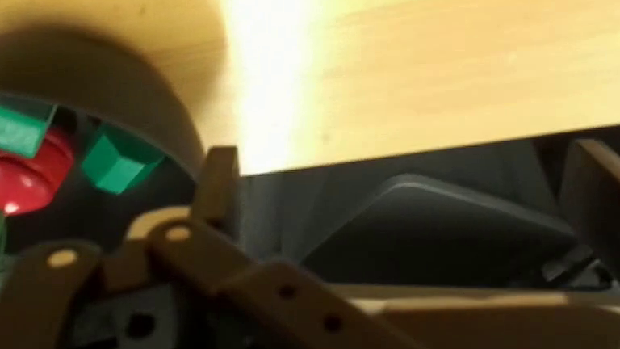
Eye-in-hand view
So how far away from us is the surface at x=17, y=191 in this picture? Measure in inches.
13.1 in from the camera.
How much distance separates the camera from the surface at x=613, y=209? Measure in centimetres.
Around 12.0 cm.
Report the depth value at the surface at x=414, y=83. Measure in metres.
Its depth is about 0.319 m.
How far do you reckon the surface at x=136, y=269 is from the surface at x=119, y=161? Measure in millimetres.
Just about 258 mm.
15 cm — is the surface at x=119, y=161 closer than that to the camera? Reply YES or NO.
NO
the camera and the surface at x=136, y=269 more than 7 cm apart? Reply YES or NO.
YES
